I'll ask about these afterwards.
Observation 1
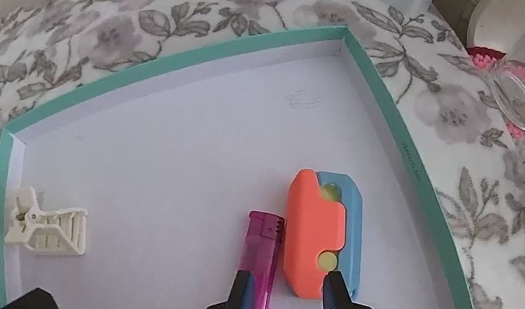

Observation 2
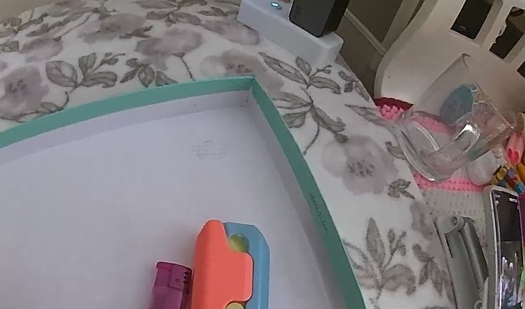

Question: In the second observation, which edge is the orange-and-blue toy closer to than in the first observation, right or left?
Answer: Left.

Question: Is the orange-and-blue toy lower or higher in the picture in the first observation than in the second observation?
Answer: Higher.

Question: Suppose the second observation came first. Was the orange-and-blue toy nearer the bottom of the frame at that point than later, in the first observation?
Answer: Yes.

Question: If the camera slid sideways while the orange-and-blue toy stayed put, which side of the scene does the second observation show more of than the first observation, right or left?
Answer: Right.

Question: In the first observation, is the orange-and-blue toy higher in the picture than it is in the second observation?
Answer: Yes.

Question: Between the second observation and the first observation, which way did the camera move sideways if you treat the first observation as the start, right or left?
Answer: Right.

